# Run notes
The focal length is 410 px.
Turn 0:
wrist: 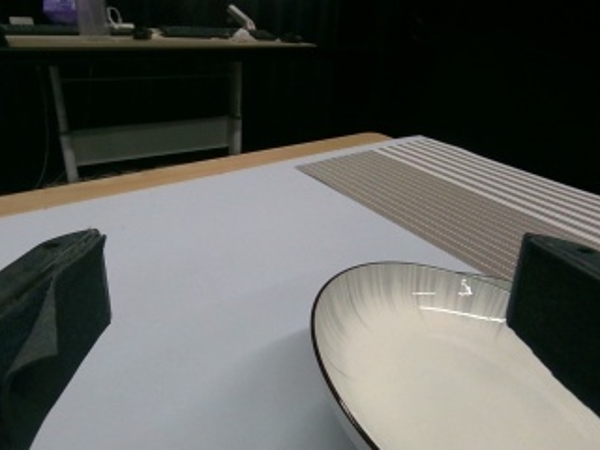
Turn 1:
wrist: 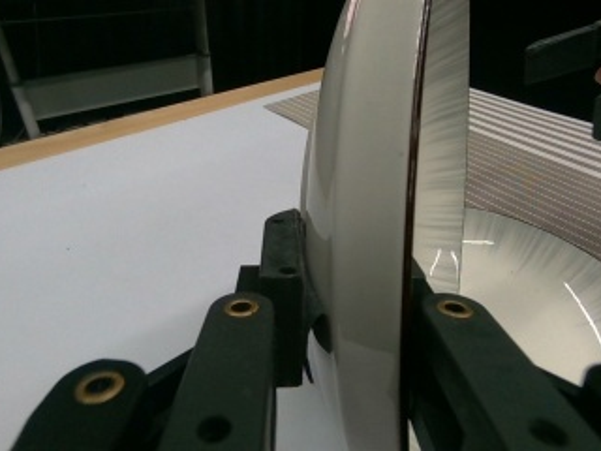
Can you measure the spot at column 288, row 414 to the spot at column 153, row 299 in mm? 114 mm
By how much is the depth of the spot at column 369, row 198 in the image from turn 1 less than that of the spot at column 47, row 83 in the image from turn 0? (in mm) 1321 mm
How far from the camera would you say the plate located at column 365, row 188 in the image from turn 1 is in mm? 70 mm
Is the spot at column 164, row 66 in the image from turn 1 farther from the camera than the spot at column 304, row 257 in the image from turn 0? Yes
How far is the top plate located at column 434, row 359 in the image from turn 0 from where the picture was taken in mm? 259 mm
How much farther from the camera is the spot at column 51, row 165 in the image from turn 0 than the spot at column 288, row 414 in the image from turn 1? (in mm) 1328 mm
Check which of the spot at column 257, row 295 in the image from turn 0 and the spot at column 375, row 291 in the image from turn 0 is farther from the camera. The spot at column 257, row 295 in the image from turn 0
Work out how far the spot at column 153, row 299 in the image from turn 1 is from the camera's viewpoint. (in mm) 256 mm
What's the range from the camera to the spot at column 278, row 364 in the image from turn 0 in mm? 253 mm
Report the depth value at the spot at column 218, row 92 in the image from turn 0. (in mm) 1771 mm
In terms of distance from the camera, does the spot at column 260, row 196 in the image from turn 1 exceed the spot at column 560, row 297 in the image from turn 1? Yes
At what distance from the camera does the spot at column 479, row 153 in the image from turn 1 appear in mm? 442 mm
